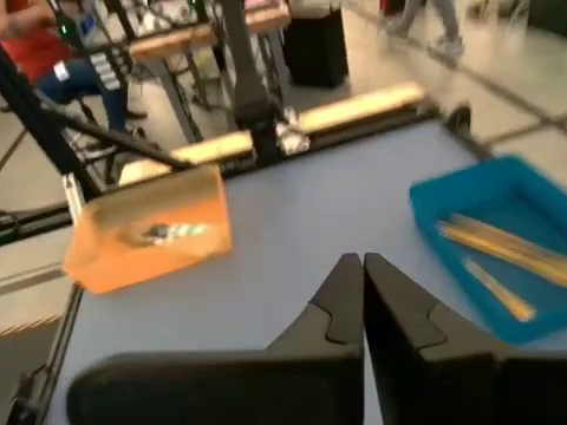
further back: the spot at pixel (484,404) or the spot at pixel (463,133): spot at pixel (463,133)
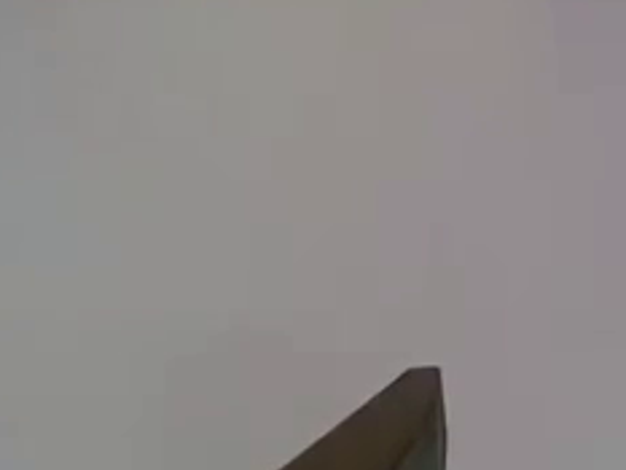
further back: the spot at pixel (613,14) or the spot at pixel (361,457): spot at pixel (613,14)
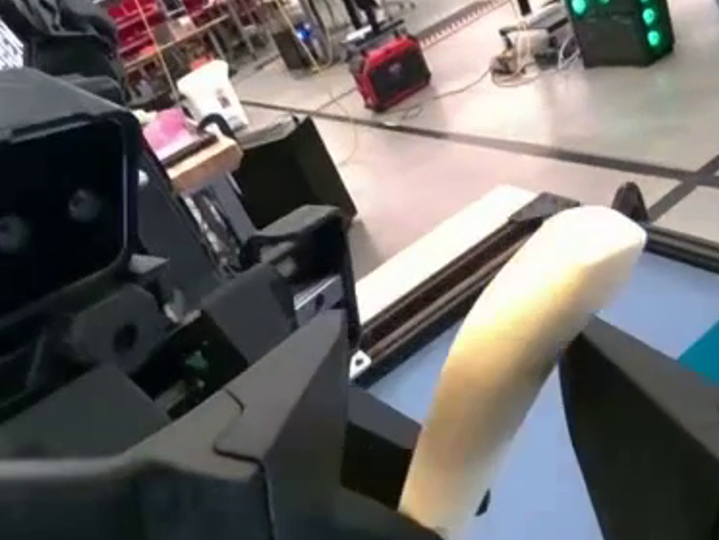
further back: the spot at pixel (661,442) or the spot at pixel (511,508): spot at pixel (511,508)
